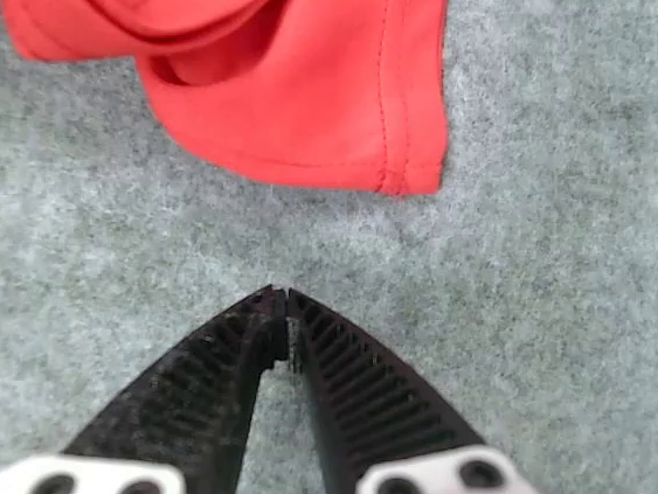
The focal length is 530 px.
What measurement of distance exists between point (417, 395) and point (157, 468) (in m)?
0.046

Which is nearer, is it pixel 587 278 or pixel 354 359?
pixel 354 359

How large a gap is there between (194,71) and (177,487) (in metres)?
0.091

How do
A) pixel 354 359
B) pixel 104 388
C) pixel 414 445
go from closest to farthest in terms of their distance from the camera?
pixel 414 445, pixel 354 359, pixel 104 388

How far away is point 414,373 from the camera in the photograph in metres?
0.104

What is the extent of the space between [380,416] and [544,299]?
2.96 inches

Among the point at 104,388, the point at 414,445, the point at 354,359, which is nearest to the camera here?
the point at 414,445

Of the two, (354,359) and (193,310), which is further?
(193,310)

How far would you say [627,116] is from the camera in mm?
152

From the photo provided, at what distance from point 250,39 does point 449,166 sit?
61 millimetres

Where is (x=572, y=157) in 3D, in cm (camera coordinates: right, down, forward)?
(6.8, -2.5, 14.9)

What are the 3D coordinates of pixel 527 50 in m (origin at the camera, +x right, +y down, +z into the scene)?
(0.055, -0.055, 0.148)

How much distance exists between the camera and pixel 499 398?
0.144 meters

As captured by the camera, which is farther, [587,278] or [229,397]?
[587,278]

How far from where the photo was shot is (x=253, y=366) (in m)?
0.112

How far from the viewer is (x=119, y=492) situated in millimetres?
72

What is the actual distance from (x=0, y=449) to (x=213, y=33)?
111 mm

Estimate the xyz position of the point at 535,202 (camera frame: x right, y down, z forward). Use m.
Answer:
(0.057, -0.012, 0.148)

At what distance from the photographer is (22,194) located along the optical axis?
13.0 centimetres

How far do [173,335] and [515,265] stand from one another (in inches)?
3.66

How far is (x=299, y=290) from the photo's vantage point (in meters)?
0.138

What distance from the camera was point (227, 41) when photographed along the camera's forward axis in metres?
0.124

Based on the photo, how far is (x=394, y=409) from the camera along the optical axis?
0.095 meters
